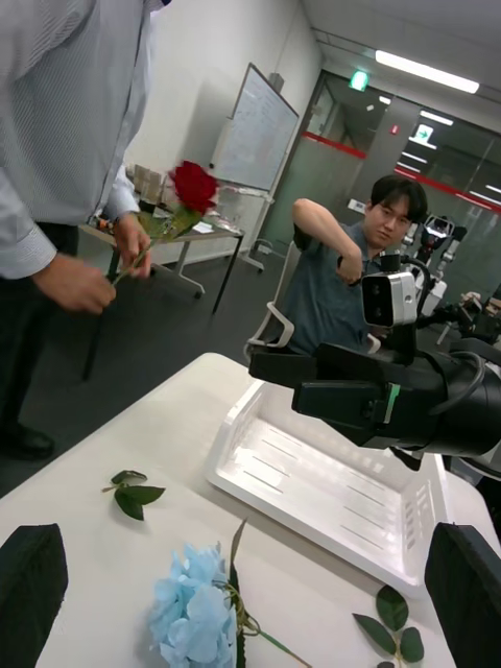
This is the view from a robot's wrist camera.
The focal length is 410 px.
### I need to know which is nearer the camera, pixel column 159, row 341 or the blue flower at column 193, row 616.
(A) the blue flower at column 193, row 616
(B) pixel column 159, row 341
A

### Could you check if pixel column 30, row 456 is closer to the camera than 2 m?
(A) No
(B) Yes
B

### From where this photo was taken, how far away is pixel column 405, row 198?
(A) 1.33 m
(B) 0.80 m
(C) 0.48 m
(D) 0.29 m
A

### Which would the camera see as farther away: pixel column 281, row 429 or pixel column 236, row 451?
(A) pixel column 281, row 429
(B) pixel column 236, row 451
A

